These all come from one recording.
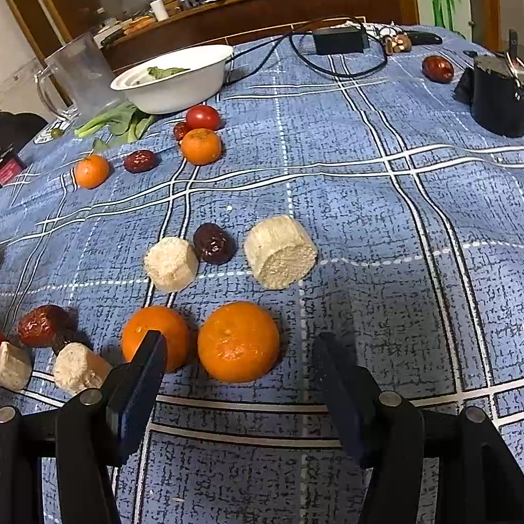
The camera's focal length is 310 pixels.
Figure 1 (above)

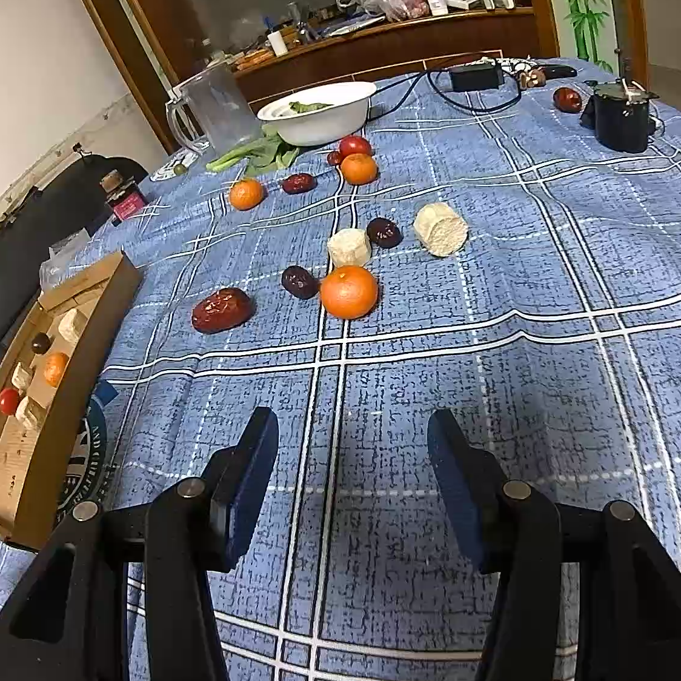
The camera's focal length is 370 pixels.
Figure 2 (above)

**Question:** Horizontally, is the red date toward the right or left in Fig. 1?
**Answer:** Left.

